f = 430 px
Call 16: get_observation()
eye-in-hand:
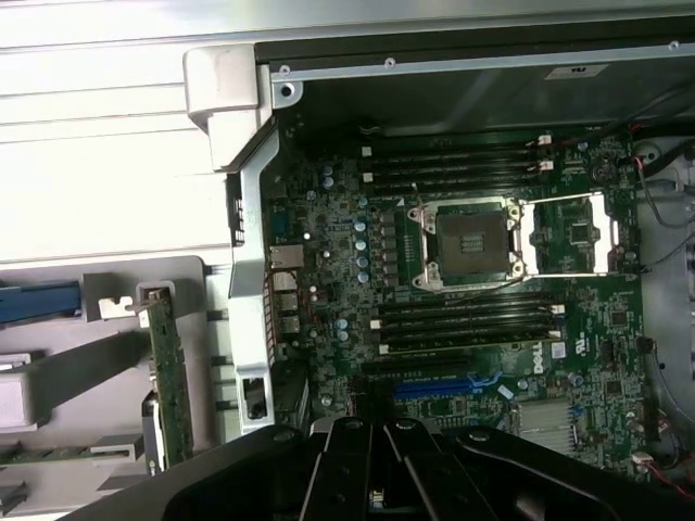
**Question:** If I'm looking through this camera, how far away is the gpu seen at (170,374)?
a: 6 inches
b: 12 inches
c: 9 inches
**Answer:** b

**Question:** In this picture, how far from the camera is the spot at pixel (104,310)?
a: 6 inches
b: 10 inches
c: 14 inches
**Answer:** b

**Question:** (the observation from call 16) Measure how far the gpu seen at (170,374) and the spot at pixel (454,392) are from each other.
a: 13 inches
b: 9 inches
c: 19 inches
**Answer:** b

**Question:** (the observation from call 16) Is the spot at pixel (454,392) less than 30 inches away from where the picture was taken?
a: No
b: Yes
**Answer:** b

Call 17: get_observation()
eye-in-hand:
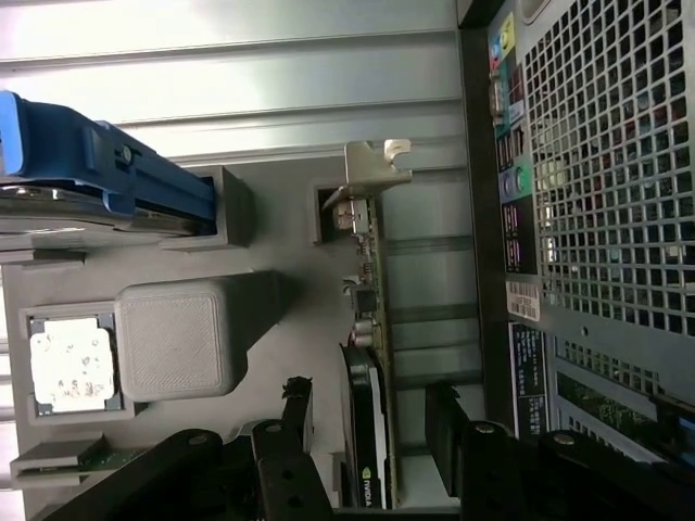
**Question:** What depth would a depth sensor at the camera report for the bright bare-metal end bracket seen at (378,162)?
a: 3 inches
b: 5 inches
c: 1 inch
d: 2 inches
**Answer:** b

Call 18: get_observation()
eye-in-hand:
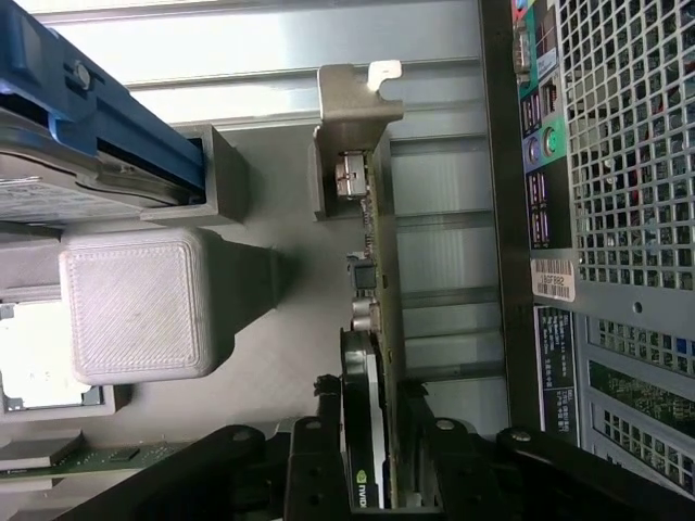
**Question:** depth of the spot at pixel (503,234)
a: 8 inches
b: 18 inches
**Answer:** a

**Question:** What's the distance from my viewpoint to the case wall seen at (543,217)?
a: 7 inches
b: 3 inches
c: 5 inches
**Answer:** a

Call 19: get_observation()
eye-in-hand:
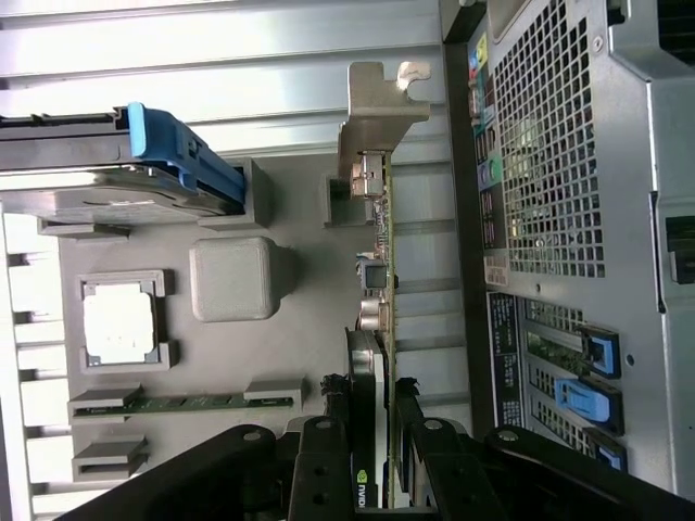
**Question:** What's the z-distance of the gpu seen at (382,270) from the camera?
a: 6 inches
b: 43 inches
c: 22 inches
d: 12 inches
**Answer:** a

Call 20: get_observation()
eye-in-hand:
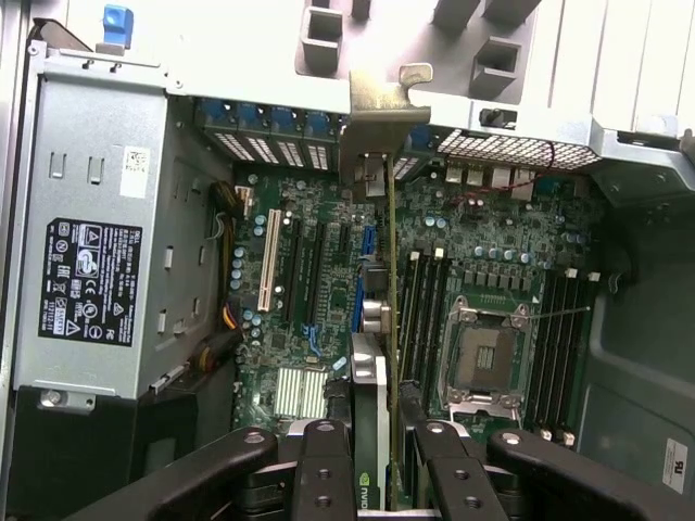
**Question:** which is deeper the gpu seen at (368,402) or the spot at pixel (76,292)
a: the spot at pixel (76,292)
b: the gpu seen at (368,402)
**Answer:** a

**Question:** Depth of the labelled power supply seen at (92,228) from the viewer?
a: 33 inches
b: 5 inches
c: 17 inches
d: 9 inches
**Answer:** d

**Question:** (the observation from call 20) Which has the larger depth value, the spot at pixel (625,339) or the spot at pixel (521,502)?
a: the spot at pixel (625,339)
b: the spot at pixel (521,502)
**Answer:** a

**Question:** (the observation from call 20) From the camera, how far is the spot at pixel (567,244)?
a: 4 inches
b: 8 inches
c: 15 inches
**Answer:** c

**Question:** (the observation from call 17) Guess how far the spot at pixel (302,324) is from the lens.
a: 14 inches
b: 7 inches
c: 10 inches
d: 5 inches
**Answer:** c

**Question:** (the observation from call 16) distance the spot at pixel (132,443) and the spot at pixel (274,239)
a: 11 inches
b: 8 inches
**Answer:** b

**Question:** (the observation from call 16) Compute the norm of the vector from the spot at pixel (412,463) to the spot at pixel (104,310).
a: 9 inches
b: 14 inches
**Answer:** a

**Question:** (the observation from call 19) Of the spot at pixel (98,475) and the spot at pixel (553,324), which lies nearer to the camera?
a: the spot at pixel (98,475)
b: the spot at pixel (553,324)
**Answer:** b

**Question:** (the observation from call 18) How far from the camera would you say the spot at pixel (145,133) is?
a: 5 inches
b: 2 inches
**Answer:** a

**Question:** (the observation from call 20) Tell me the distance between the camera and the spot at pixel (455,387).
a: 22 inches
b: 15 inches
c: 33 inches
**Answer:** b

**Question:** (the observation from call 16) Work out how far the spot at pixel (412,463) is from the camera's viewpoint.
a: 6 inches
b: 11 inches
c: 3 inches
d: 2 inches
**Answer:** c

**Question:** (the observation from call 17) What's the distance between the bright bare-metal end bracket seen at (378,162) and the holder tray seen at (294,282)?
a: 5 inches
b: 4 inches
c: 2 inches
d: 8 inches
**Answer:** a

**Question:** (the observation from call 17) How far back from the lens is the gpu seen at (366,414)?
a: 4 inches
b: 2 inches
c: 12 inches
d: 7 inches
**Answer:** d

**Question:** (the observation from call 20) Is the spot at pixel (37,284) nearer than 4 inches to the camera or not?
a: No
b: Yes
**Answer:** a

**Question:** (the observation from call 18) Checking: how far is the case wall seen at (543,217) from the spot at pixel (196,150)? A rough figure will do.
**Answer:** 6 inches.

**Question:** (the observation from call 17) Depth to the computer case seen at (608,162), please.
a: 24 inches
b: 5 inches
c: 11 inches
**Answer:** b

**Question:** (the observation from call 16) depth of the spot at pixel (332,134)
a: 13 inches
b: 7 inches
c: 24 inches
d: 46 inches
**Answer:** a

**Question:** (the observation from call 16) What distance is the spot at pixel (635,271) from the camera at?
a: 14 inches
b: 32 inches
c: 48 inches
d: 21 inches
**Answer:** a

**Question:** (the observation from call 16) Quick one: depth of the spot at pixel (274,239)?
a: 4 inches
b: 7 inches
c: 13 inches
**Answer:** c

